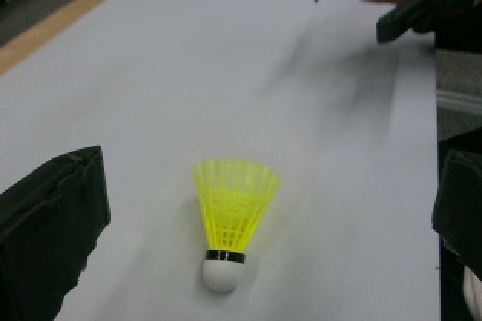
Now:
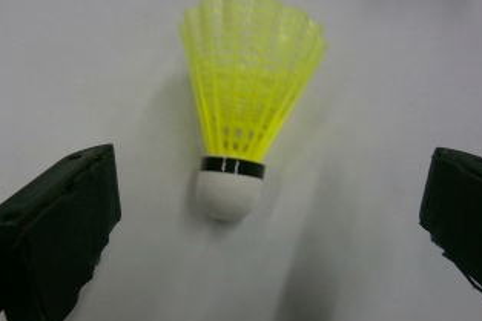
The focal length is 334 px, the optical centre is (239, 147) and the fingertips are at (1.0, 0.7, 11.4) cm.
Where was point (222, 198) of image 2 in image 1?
[218, 276]
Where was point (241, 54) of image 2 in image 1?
[225, 189]
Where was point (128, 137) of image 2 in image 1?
[159, 239]
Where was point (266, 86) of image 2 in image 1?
[241, 206]
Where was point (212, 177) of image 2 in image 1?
[212, 263]
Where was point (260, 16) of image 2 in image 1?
[234, 168]
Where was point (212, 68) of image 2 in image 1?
[210, 197]
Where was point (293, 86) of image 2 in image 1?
[258, 205]
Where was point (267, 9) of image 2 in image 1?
[239, 164]
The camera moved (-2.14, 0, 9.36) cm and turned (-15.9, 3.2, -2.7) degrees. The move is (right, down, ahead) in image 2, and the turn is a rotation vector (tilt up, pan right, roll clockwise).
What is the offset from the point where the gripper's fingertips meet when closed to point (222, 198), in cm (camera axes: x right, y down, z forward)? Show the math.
Match in image 1: (218, 276)
Lens distortion: small
With the camera's turn undone = (218, 276) rotated by (15.9, -3.2, 2.7) degrees = (197, 176)
Parallax in x = 197 - 222 = -25 px
Pixels from centre = 197 - 239 = -42 px
Depth = (focal length * move right - pixels from centre * move ahead) / parallax = (334 * (-2.14) - (-42) * 9.36) / (-25) = (-714.76 - (-393.12)) / (-25) = -321.64 / (-25) = 12.9 cm
Right of the camera = (x - centre x) * depth / focal length = (222 - 239) * 12.9 / 334 = -0.7 cm
Down from the camera = (y - centre y) * depth / focal length = (198 - 147) * 12.9 / 334 = 2.0 cm
From the fingertips = (right, down, depth) - fingertips = (-0.7, 2.0, 12.9) - (1.0, 0.7, 11.4) = (-1.7, 1.3, 1.5) cm
Between the fingers? maybe
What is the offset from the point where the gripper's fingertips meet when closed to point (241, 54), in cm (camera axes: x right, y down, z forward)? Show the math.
Match in image 1: (225, 189)
Lens distortion: small
With the camera's turn undone = (225, 189) rotated by (15.9, -3.2, 2.7) degrees = (206, 95)
Parallax in y = 95 - 54 = 41 px
Pixels from centre = 95 - 147 = -52 px
Depth = (focal length * move down - pixels from centre * move ahead) / parallax = (334 * 0 - (-52) * 9.36) / 41 = (0 - (-486.72)) / 41 = 486.72 / 41 = 11.9 cm
Right of the camera = (x - centre x) * depth / focal length = (241 - 239) * 11.9 / 334 = 0.1 cm
Down from the camera = (y - centre y) * depth / focal length = (54 - 147) * 11.9 / 334 = -3.3 cm
From the fingertips = (right, down, depth) - fingertips = (0.1, -3.3, 11.9) - (1.0, 0.7, 11.4) = (-0.9, -4.0, 0.5) cm
Between the fingers? no
